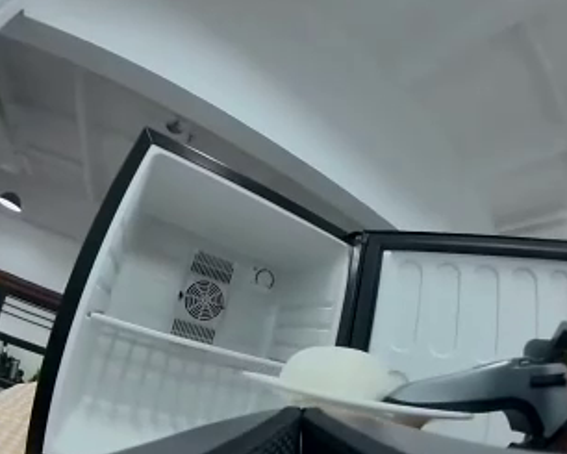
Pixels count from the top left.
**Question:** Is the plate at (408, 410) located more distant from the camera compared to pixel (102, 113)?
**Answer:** no

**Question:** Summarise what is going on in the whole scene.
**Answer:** A small black-framed fridge with a white interior stands open in a room with a pale ceiling. In front of it, a dark gripper holds a white plate with a pale, rounded item on it. The tips of another gripper show along the bottom edge of the view.

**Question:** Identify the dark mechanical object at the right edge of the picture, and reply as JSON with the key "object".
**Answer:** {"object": "robot gripper"}

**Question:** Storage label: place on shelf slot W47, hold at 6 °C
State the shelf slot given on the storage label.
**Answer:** The shelf slot is W47.

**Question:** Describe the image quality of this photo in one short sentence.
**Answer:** The photo is slightly soft and grainy, with cool, muted colours.

